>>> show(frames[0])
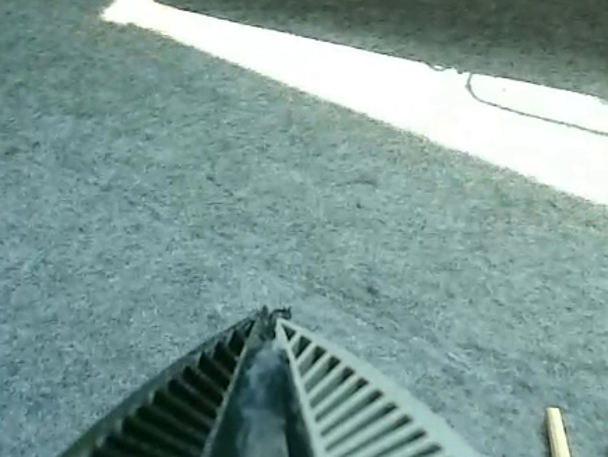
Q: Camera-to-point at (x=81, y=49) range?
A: 38.4 cm
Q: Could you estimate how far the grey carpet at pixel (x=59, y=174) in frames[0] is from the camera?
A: 30.4 cm
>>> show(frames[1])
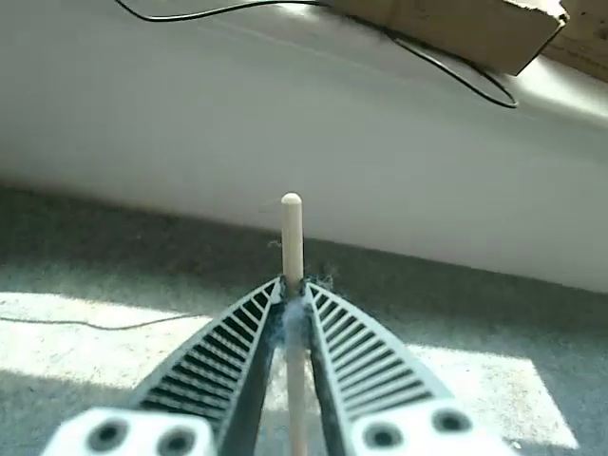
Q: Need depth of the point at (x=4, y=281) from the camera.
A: 40.5 cm
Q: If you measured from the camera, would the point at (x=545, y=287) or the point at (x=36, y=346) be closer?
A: the point at (x=36, y=346)
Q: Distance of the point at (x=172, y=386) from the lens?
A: 8.9 cm
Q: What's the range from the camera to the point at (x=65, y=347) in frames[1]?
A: 38.4 cm
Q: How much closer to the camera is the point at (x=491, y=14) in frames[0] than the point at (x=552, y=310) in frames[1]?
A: 22.7 cm
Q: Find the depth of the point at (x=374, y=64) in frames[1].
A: 34.6 cm
